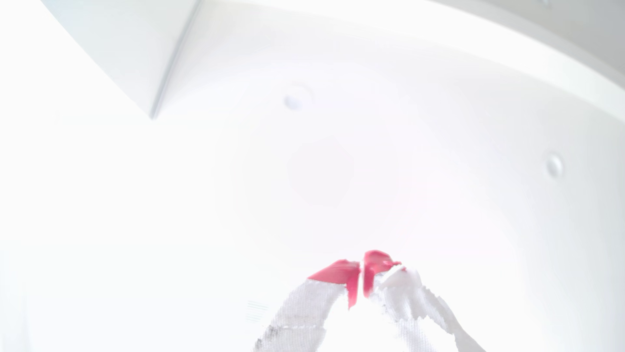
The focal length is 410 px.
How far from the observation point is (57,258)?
219 mm

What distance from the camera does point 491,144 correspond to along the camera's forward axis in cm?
26.2

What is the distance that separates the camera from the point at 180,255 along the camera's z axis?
9.06 inches

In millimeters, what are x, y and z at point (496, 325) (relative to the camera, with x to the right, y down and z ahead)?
(114, 96, 235)

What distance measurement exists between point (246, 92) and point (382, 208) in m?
0.12

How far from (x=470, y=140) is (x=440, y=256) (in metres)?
0.08

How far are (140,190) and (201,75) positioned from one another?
0.291ft

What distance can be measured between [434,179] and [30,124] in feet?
0.97

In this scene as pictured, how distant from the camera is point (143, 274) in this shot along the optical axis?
22.5 centimetres

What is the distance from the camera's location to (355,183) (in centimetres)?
24.8

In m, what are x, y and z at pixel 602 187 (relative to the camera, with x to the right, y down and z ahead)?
(0.231, 0.003, 0.262)

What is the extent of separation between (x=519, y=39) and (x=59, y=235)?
0.38 m

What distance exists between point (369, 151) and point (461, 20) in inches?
5.11

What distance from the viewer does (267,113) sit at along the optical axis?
25.3cm

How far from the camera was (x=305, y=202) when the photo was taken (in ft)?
0.80

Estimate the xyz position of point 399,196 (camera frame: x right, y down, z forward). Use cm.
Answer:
(4.4, 0.7, 24.9)

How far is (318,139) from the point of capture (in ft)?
0.83

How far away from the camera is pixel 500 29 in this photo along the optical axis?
0.26 m
